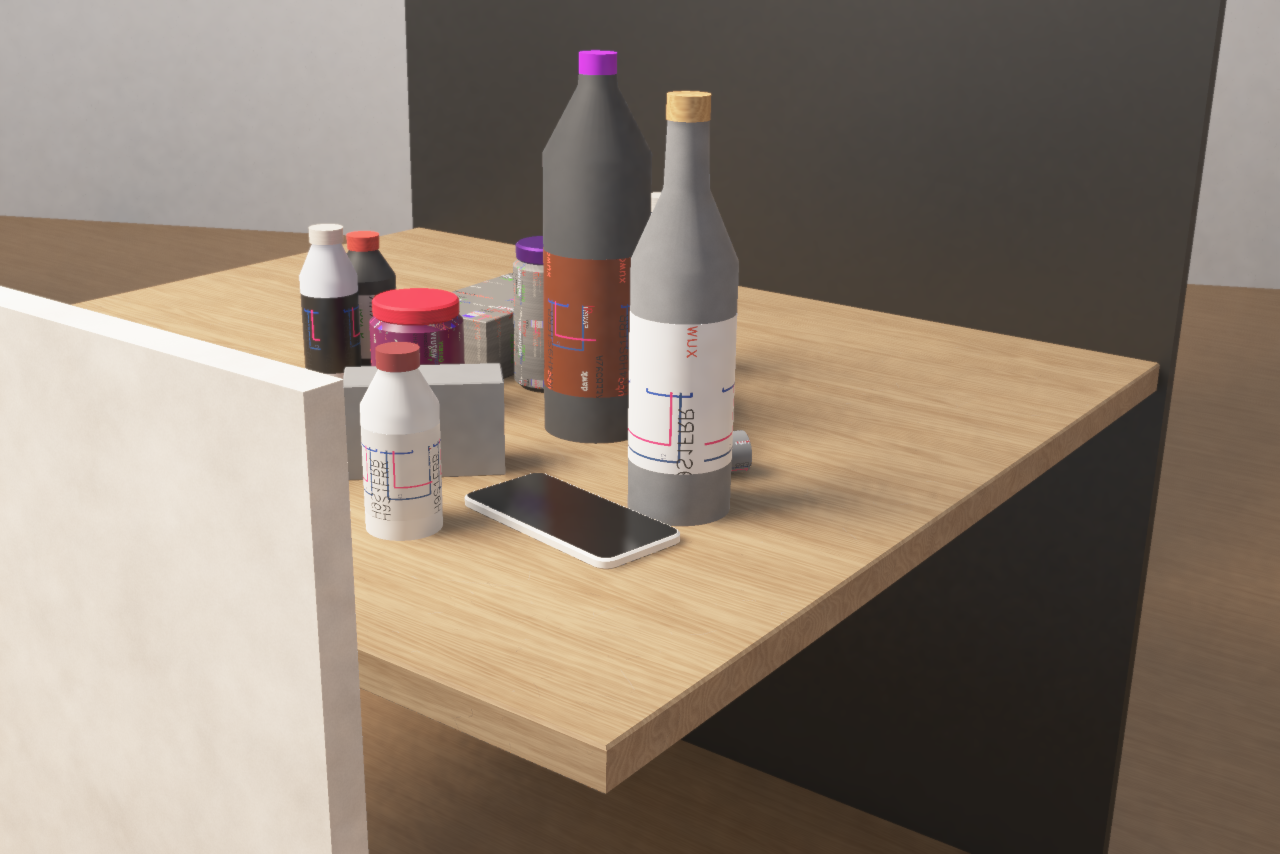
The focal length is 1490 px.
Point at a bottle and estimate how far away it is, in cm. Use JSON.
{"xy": [401, 448], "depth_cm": 102.0}
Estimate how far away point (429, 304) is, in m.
1.258
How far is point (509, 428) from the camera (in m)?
1.268
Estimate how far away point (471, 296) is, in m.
1.445
